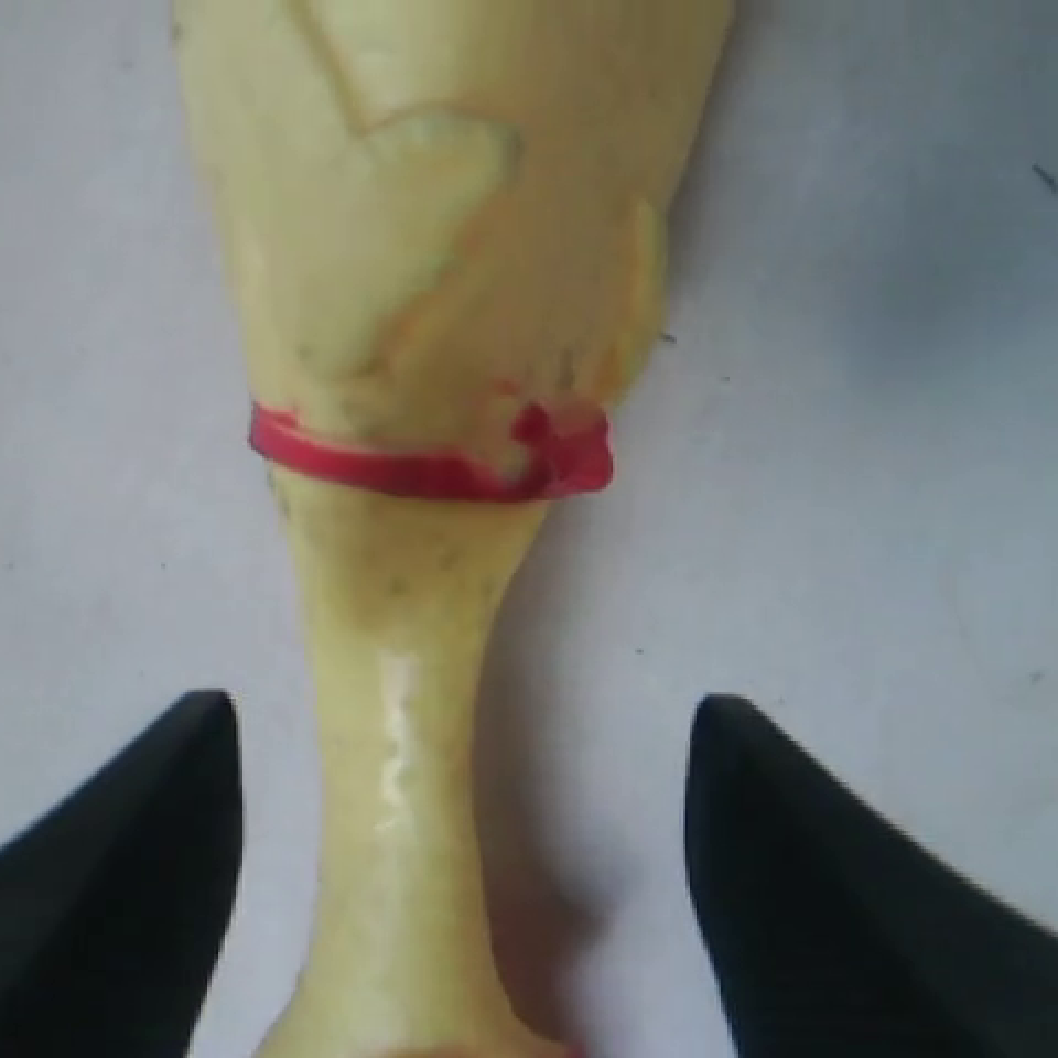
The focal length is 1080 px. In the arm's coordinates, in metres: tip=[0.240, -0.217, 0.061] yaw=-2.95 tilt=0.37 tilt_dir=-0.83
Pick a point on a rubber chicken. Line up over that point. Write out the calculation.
Rubber chicken: at (441, 177)
Going straight down, the gripper lands at: (544, 643)
Error right in the picture ≈ -0.003 m
Error up in the picture ≈ 0.065 m
Picture right, in the arm's axes = (cos(yaw), sin(yaw)) = (cos(-2.95), sin(-2.95)) = (-0.982, -0.190)
Picture up, in the arm's axes = (-sin(yaw), cos(yaw)) = (0.190, -0.982)
Move = error right * picture right + error up * picture up = -0.003 * (-0.982, -0.190) + 0.065 * (0.190, -0.982) = (0.015, -0.063) m
New position = tip + move = (0.240, -0.217) + (0.015, -0.063) = (0.255, -0.280) m
Distance to move = sqrt(0.015^2 + (-0.063)^2) = 0.065 m
Lined up before the move (within 0.02 m)? 0.065 >= 0.02, so no
